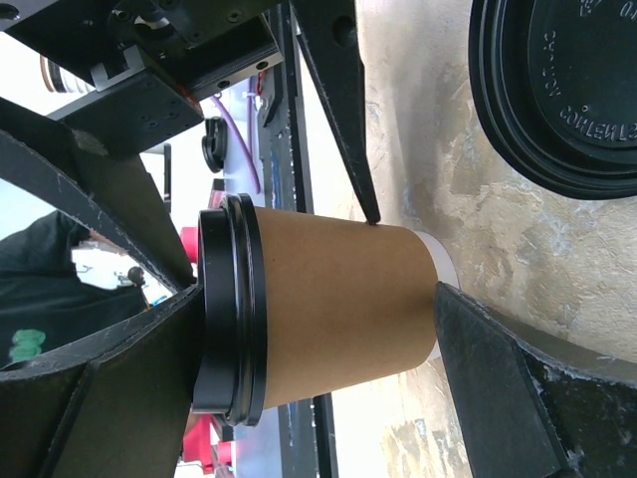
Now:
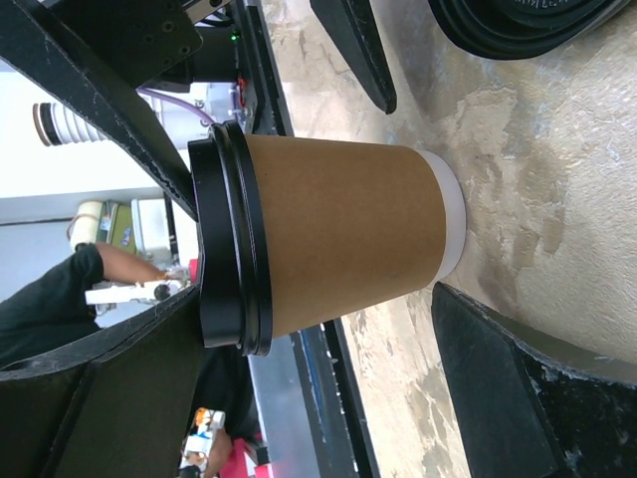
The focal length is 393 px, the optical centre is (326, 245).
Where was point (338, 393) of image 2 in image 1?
[312, 406]
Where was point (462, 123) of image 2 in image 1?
[482, 208]
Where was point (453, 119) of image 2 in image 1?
[473, 200]
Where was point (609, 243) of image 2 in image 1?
hidden
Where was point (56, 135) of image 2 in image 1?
[61, 84]
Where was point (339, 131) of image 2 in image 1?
hidden
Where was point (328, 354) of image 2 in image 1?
hidden
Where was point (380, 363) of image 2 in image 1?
[359, 396]
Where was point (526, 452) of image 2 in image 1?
on the gripper
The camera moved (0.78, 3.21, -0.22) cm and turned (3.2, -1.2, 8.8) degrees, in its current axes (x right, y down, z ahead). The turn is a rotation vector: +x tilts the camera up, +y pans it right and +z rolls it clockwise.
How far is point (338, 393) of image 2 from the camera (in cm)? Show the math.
Match in image 1: (312, 406)
Lens distortion: small
With the camera's turn undone = (312, 406) rotated by (-3.2, 1.2, -8.8) degrees = (347, 432)
Parallax in y = 432 - 393 = 39 px
Pixels from centre = 432 - 245 = 187 px
Depth = (focal length * move down - pixels from centre * move ahead) / parallax = (393 * 3.21 - 187 * (-0.22)) / 39 = (1261.53 - (-41.14)) / 39 = 1302.67 / 39 = 33.4 cm
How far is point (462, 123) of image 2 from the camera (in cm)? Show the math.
Match in image 1: (482, 208)
Lens distortion: small
With the camera's turn undone = (482, 208) rotated by (-3.2, 1.2, -8.8) degrees = (485, 206)
Parallax in y = 206 - 123 = 83 px
Pixels from centre = 206 - 245 = -39 px
Depth = (focal length * move down - pixels from centre * move ahead) / parallax = (393 * 3.21 - (-39) * (-0.22)) / 83 = (1261.53 - 8.58) / 83 = 1252.95 / 83 = 15.1 cm
